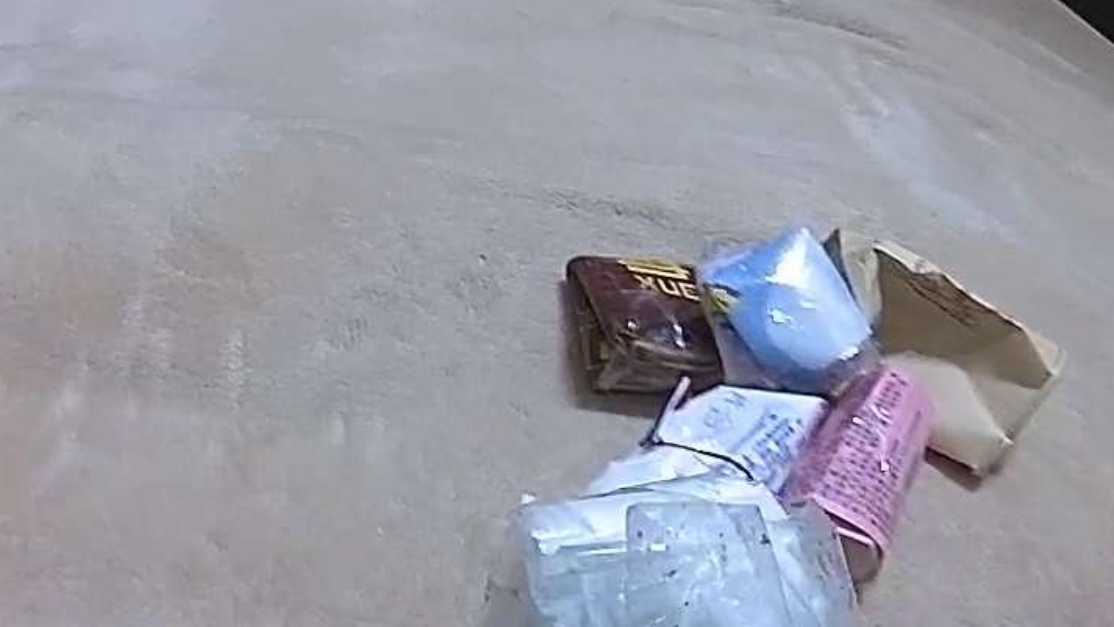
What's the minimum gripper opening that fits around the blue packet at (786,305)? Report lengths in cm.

4.5 centimetres

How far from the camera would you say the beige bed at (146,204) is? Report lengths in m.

0.266 metres

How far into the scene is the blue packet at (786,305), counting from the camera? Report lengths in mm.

277 millimetres

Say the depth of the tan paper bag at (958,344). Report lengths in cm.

31.1 centimetres

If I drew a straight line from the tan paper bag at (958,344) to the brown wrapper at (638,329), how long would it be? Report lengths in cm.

10.8 centimetres

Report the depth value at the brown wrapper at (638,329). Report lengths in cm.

27.8 centimetres

